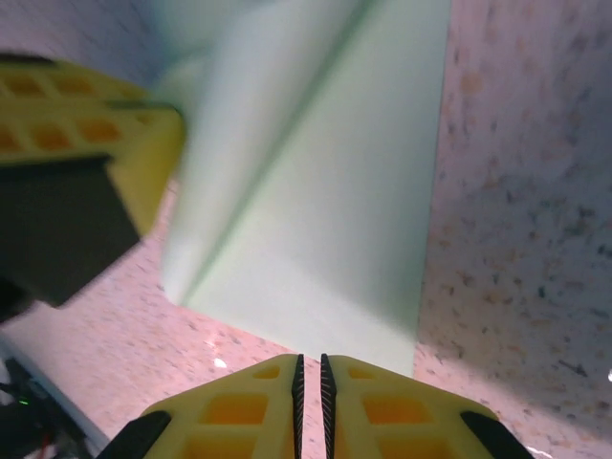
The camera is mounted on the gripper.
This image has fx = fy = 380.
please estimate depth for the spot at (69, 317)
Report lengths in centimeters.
28.0 centimeters

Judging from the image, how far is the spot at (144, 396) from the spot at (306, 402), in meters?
0.148 meters

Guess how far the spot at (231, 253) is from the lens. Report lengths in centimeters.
13.5 centimeters

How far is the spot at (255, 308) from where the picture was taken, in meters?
0.137 meters

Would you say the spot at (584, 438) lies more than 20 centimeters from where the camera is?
no

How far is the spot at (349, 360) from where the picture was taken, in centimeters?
8.4 centimeters

